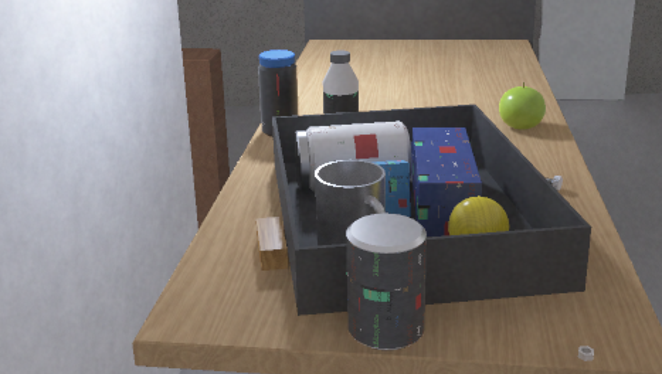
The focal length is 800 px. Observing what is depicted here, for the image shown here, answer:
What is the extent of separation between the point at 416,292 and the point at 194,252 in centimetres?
31.0

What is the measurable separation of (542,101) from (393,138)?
0.340 m

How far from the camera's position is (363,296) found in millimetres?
741

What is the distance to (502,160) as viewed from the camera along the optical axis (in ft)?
3.485

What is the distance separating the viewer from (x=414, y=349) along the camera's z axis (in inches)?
30.01

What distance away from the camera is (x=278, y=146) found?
3.414 feet

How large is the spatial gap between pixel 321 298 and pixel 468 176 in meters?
0.249

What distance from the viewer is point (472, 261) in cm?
81.6

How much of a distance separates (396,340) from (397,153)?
343 millimetres

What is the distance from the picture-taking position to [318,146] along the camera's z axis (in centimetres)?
103.2

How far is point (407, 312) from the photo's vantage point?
744mm

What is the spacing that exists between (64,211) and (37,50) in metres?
0.281

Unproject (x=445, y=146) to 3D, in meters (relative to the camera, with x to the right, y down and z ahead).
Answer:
(0.148, -0.052, 1.032)

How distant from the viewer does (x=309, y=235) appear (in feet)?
3.172

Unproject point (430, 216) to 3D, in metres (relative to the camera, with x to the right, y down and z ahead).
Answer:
(0.117, 0.034, 0.947)

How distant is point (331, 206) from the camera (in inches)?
35.01

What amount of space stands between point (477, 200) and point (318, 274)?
21.0cm

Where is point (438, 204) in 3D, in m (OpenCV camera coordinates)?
(0.126, 0.020, 0.940)
